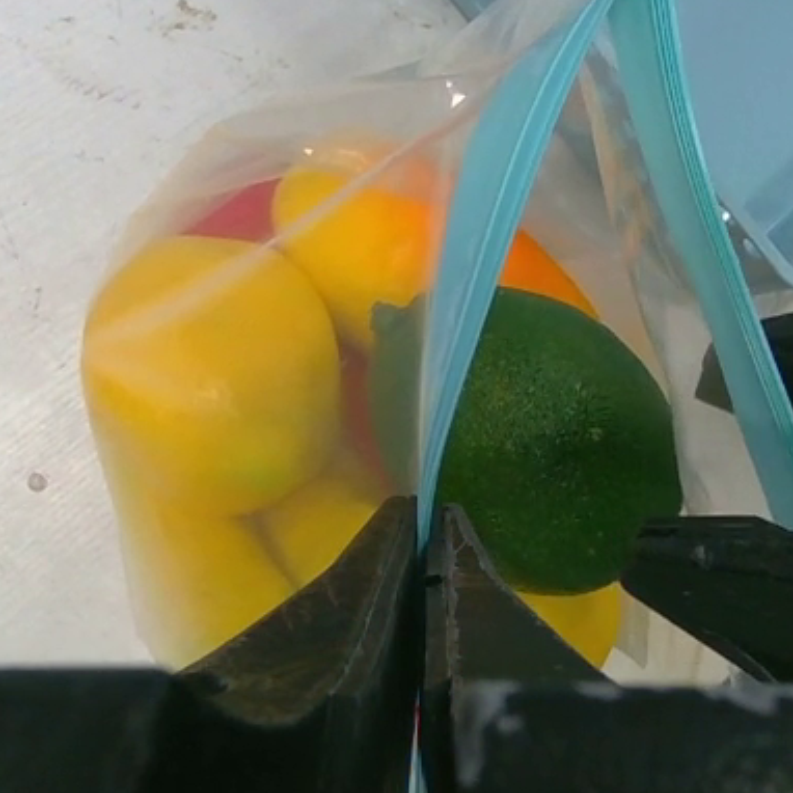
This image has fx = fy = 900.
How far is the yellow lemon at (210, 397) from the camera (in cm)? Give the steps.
Physical size ≈ 7.5 cm
Endpoints: (210, 237), (210, 511)
Apparent size = 511 − 237 = 274 px
Depth = focal length × physical size ÷ apparent size = 900 × 7.5 ÷ 274 = 24.6 cm
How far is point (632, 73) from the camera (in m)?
0.153
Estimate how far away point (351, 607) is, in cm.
9.6
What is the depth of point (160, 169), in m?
0.344
